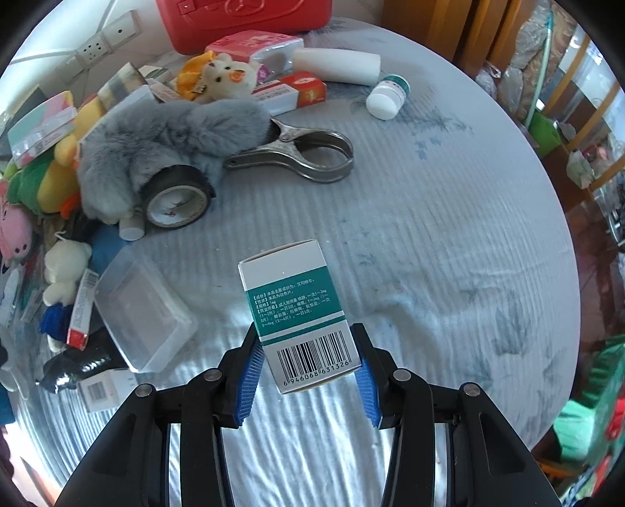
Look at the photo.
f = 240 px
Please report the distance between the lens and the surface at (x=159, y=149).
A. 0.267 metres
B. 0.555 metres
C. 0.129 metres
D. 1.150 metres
C
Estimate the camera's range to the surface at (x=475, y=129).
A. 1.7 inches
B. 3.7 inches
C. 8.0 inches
C
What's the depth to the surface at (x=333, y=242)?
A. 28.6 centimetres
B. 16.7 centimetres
B
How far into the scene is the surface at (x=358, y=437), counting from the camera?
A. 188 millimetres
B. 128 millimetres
B
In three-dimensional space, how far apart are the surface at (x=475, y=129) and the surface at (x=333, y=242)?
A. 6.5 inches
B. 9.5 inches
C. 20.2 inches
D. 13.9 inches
B
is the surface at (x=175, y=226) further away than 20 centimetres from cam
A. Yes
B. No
B
